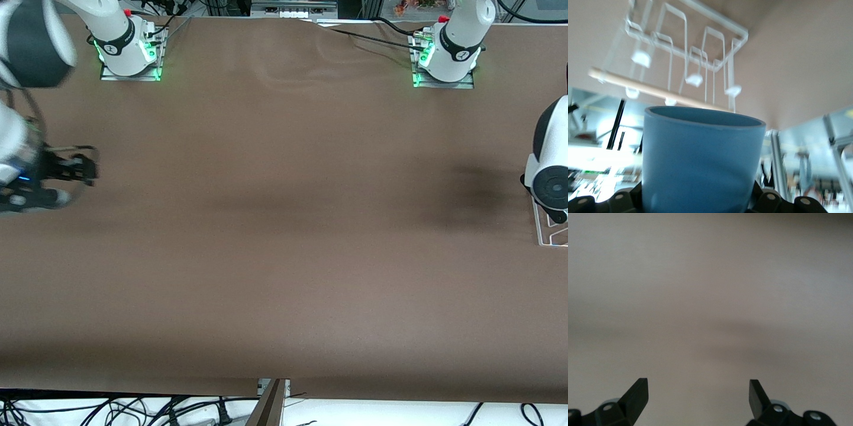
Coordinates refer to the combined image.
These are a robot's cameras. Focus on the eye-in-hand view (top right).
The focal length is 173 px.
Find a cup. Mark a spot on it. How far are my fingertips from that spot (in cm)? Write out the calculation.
Where the fingertips would meet: pixel (701, 173), depth ≈ 16.4 cm
Cup: pixel (702, 162), depth ≈ 7.8 cm
Ahead = object depth − fingertip depth = 7.8 − 16.4 = -8.6 cm
Right of the fingertips ≈ 0.6 cm
Down from the fingertips ≈ -3.8 cm
Straight-line distance = √(ahead² + right² + down²) = √((-8.6)² + 0.6² + (-3.8)²) = 9.4 cm
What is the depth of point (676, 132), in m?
0.076
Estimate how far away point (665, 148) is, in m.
0.080
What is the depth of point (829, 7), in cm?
31.1
